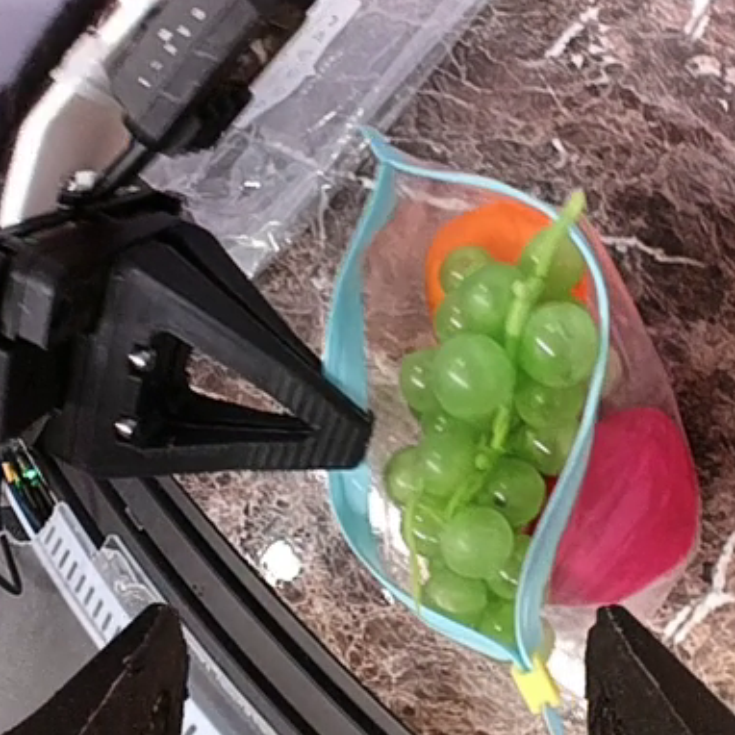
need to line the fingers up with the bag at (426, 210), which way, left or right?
My answer: right.
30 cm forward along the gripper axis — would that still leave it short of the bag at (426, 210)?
no
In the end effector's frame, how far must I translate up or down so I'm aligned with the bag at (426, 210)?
The gripper should go 3.6 cm up.
